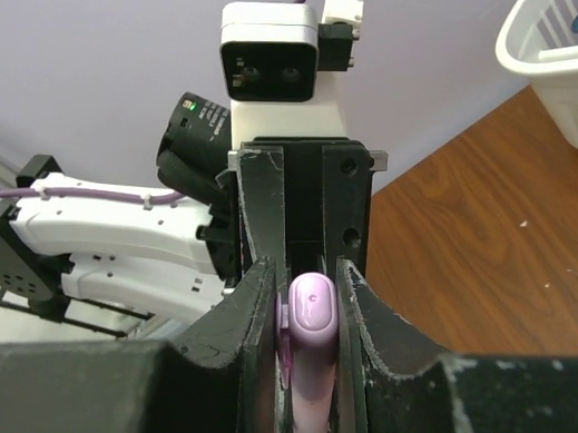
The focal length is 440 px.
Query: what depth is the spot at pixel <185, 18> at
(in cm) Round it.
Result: 57
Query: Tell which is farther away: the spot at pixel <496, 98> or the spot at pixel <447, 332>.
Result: spot at pixel <496, 98>
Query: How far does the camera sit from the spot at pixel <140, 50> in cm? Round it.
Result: 60
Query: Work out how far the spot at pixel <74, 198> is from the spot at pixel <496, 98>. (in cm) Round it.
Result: 60
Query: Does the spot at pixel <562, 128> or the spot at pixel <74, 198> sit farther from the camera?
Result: spot at pixel <562, 128>
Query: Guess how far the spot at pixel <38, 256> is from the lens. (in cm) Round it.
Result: 41
